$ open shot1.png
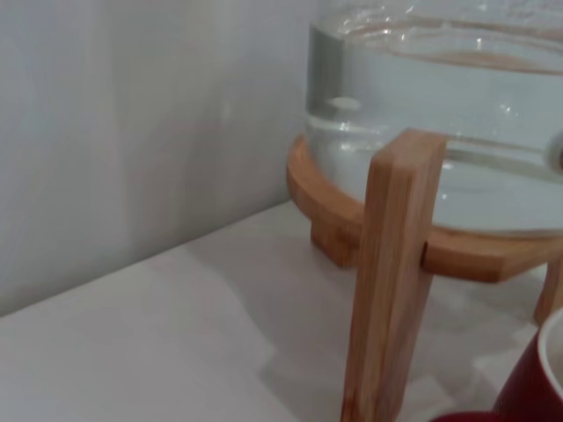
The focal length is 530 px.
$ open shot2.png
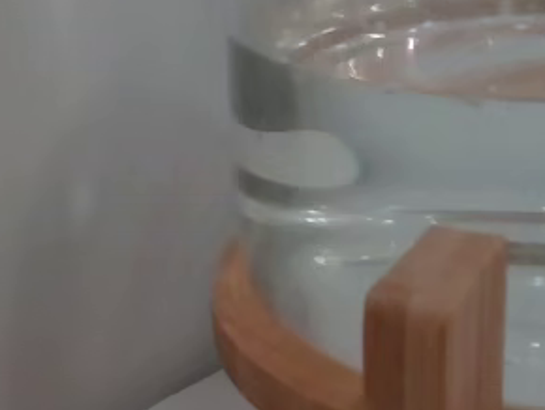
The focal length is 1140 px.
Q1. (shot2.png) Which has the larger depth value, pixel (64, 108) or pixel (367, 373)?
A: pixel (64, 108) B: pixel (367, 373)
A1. A

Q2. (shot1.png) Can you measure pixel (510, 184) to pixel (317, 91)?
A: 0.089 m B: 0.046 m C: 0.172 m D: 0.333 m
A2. A

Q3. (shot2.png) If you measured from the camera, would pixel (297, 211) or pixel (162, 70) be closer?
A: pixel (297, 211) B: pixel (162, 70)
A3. A

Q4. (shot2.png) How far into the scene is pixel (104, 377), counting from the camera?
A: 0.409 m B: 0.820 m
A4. A

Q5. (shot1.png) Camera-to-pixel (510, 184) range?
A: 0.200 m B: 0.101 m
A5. A

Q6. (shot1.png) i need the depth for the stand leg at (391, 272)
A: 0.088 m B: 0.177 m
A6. B

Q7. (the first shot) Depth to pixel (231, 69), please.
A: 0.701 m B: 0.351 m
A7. B

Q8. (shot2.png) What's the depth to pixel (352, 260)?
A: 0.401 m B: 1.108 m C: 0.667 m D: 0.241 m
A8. D

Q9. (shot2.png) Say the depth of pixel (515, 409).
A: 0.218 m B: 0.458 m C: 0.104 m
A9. A

